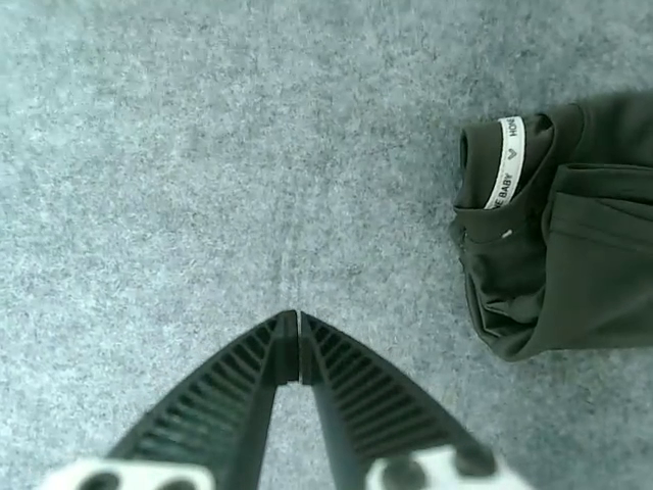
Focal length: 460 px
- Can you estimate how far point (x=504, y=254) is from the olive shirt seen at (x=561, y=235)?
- Around 3 cm
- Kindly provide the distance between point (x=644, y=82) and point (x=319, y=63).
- Around 17 cm
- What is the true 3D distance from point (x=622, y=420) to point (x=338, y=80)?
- Around 24 cm
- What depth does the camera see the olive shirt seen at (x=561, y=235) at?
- Around 22 cm
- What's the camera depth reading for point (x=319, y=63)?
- Around 25 cm
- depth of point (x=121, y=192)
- Around 26 cm
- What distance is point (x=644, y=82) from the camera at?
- Around 24 cm
